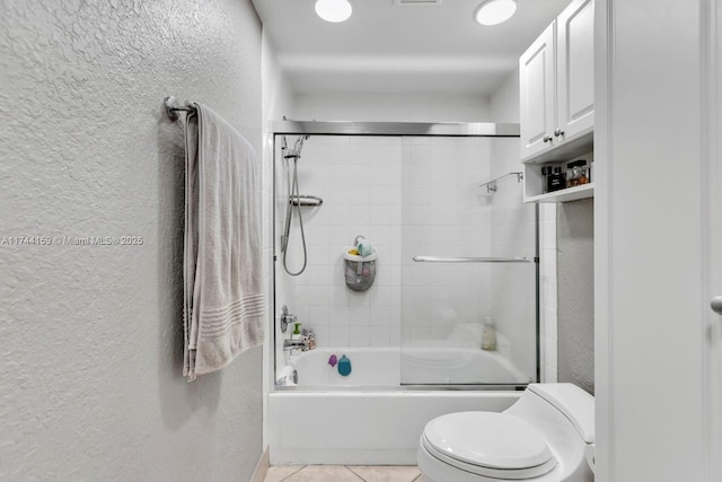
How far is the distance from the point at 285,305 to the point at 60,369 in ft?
5.55

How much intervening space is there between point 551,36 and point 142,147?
150cm

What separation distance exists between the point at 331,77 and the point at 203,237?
191 centimetres

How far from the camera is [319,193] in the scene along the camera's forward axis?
2658mm

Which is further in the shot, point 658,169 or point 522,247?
point 522,247

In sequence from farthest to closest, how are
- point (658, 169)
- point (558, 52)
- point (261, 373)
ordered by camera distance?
point (261, 373) > point (558, 52) > point (658, 169)

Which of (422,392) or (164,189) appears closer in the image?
(164,189)

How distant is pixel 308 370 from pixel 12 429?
211 cm

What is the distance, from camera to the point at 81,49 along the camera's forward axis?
637mm

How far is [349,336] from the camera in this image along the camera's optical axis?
270cm

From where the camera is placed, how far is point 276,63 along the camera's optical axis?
2213 millimetres

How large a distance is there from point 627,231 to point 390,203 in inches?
82.6

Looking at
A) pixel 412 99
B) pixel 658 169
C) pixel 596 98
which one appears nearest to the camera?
pixel 658 169

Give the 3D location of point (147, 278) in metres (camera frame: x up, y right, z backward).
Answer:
(-0.09, -0.50, -0.84)

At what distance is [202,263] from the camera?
95 centimetres

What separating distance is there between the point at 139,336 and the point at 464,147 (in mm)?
1754

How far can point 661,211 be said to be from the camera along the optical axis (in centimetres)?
59

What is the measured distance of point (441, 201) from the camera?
1998 millimetres

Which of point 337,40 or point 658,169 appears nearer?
point 658,169

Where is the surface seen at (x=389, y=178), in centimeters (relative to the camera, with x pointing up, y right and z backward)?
(45, 21, -261)

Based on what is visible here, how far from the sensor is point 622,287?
2.23ft

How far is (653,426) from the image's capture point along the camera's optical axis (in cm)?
60

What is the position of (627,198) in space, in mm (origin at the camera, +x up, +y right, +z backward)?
(79, 489, -664)
